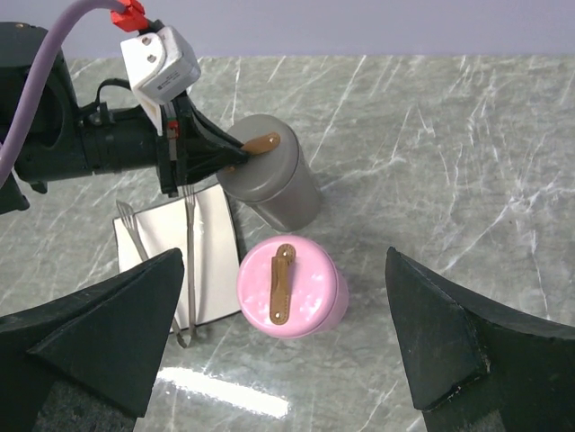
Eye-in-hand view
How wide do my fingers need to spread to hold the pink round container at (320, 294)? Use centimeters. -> 10.9 cm or so.
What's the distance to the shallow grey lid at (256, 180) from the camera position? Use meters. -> Roughly 0.405 m from the viewpoint.
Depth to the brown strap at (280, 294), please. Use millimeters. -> 360 mm from the camera.
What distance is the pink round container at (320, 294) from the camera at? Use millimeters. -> Approximately 357 mm.
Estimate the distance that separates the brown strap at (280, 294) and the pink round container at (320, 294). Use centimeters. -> The distance is about 4.0 cm.
